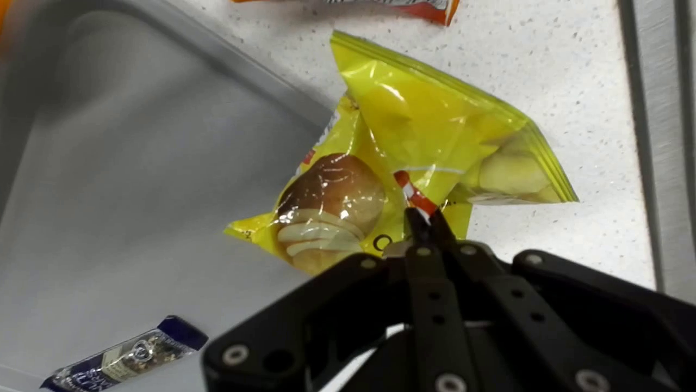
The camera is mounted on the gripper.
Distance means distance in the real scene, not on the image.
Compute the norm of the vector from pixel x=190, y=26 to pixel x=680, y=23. Looks like 27.5 centimetres.
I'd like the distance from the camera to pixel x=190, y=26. 20.6 centimetres.
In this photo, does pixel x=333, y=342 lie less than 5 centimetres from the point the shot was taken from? no
